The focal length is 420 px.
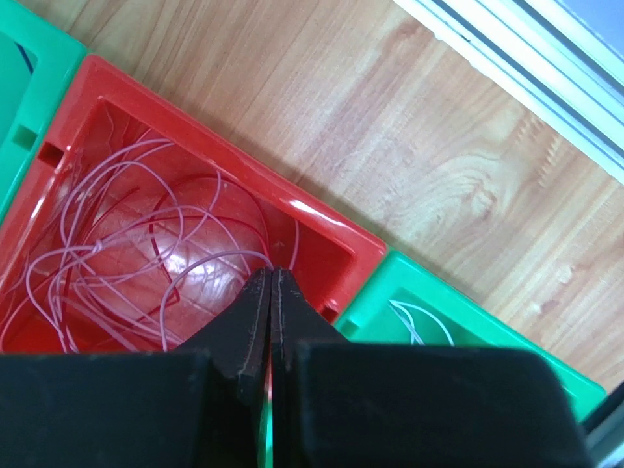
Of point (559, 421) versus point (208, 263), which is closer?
point (559, 421)

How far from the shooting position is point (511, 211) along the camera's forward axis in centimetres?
24.7

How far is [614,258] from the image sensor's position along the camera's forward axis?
0.874ft

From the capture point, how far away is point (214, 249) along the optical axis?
0.22m

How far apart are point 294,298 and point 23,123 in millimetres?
102

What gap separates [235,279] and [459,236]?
0.13 meters

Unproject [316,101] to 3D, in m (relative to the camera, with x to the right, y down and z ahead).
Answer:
(0.002, -0.067, 0.212)

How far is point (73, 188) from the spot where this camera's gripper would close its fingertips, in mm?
82

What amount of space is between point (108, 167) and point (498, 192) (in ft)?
0.68

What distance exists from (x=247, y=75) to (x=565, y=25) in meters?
0.19

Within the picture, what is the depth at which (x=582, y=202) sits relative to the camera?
251 millimetres

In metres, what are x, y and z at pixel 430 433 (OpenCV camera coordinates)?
(0.008, 0.014, 0.031)

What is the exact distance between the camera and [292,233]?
22.4cm

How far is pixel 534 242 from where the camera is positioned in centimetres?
25.5

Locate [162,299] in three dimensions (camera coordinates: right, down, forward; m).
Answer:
(-0.084, 0.037, 0.228)

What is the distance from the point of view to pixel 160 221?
0.708 feet

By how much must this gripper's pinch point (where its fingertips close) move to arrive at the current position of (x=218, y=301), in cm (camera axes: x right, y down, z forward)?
(-3.7, 2.2, 8.5)

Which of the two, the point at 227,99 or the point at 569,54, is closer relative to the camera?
the point at 227,99

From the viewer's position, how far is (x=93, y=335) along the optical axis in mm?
230

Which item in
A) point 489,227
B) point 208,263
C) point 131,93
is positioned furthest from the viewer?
point 489,227

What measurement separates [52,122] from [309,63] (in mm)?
124

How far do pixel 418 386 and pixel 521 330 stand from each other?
27.4 cm

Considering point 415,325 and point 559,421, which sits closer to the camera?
point 559,421

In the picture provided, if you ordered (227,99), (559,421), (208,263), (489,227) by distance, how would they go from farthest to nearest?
(489,227) → (208,263) → (227,99) → (559,421)

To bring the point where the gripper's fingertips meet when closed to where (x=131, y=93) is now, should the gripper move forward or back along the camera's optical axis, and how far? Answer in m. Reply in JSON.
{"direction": "back", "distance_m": 0.024}

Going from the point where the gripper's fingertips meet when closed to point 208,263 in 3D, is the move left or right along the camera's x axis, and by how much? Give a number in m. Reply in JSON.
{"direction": "left", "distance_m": 0.041}

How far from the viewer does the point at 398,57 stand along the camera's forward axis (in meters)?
0.21
